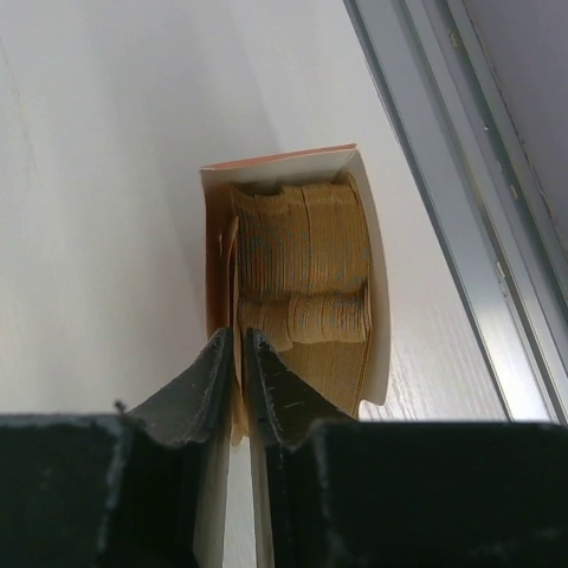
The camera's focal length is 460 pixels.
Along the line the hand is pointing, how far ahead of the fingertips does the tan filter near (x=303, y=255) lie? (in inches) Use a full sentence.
Along where the gripper points, the separation between its tips and the tan filter near (x=303, y=255) is 1.1 inches.
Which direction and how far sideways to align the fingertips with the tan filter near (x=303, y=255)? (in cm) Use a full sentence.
To be in line with the tan filter near (x=303, y=255), the fingertips should slide 2.2 centimetres to the right.
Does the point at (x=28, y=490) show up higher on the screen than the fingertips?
No.
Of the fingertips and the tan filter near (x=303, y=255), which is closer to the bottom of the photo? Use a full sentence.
The fingertips are closer to the bottom edge than the tan filter near (x=303, y=255).
